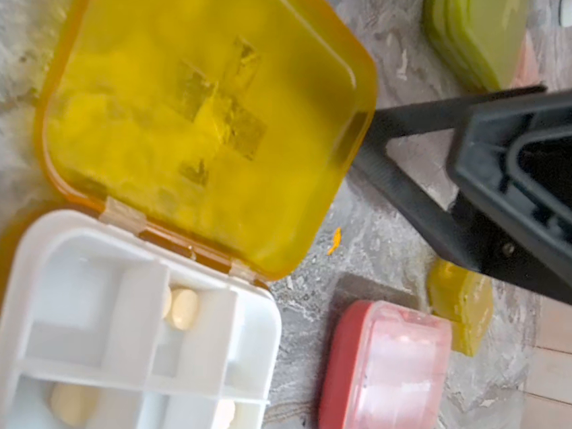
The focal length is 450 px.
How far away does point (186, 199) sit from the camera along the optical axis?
134mm

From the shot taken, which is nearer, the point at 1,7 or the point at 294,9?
the point at 1,7

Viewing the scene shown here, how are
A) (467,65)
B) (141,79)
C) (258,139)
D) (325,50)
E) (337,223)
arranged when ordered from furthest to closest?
(467,65)
(337,223)
(325,50)
(258,139)
(141,79)

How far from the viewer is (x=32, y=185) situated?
9.5cm

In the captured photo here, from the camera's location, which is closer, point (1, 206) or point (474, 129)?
point (1, 206)

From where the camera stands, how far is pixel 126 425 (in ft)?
0.315

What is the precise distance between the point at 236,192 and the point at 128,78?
5.0cm

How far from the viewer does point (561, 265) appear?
0.448 feet

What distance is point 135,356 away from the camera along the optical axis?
10.1 cm

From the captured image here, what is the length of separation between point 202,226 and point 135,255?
39mm

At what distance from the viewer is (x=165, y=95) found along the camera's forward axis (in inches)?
4.98

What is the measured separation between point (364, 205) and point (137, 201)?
5.17 inches

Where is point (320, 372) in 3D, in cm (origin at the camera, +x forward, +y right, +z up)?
(20.7, 1.5, -6.8)

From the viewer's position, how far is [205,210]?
0.462 feet

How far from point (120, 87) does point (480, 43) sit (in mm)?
210

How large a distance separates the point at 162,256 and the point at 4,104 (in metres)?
0.047

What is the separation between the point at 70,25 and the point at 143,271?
55mm

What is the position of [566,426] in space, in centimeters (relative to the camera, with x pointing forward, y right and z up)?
(69.9, 37.9, -28.3)

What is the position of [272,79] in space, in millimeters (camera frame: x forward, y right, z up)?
(164, -7, 41)

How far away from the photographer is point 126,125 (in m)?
0.116

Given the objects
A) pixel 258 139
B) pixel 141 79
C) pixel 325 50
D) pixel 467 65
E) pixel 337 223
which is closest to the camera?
pixel 141 79

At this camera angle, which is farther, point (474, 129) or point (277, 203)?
point (277, 203)

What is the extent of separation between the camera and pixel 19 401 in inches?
3.49
